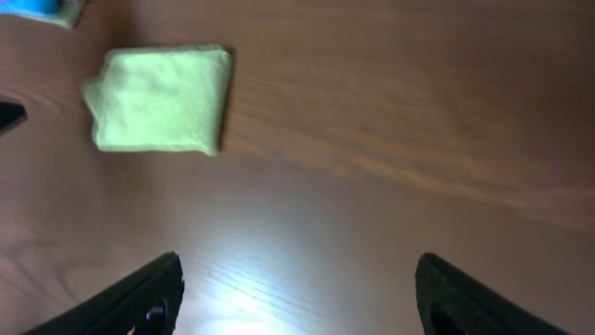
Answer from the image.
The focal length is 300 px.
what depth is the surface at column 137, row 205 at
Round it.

39 centimeters

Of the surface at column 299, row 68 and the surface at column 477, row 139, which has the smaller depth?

the surface at column 477, row 139

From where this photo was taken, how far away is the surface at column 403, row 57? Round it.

33 centimeters

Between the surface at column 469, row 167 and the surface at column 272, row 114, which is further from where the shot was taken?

the surface at column 272, row 114

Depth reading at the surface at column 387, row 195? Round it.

32 centimeters

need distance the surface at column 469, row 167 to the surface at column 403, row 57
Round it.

14 centimeters

